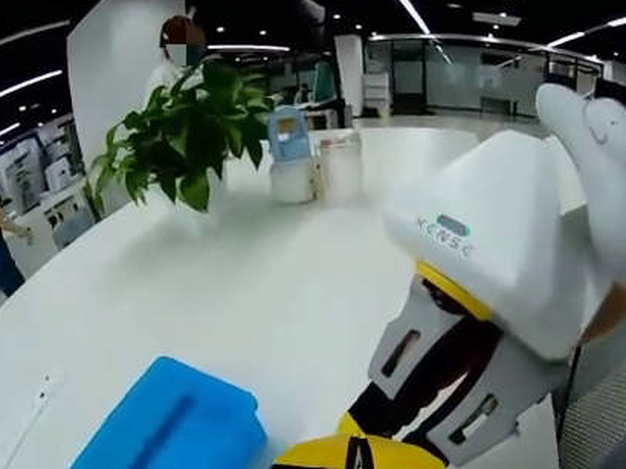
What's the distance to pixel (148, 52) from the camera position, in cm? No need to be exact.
193 cm

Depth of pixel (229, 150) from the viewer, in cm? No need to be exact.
54 cm

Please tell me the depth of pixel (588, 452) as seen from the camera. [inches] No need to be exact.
5 in

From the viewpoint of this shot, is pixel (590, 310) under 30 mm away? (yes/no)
no

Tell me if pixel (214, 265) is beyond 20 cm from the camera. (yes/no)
yes

